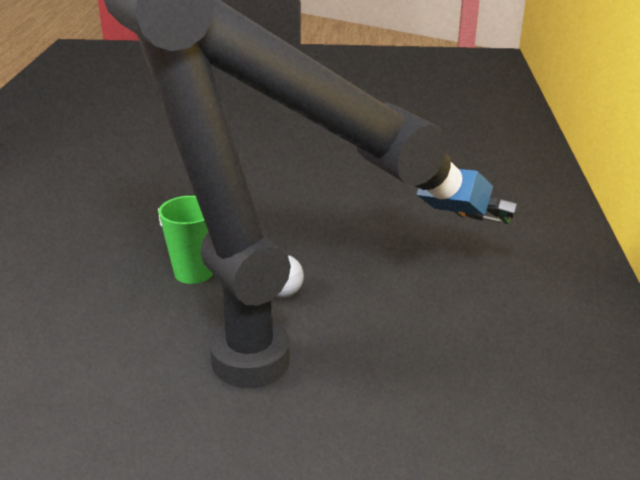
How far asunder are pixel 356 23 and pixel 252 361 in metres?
3.74

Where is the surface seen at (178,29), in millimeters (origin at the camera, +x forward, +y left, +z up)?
(617, 112, 166)

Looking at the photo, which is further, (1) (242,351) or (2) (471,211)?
(2) (471,211)

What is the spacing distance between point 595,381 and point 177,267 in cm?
52.1

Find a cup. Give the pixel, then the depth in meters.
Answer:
(185, 238), 0.970 meters

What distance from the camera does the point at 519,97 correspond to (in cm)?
158.7

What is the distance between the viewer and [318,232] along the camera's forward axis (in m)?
1.13

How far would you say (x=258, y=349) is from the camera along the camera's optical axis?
841 mm

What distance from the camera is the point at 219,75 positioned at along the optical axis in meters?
1.70

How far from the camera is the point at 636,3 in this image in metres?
1.07

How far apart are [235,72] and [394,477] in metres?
0.40

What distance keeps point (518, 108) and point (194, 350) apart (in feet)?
3.00

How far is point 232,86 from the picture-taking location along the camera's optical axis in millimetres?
1637

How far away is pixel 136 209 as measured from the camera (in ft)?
3.89

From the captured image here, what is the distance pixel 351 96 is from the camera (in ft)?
2.45

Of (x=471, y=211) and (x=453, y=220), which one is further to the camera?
(x=453, y=220)

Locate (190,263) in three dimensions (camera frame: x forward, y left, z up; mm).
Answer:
(995, 165, -30)
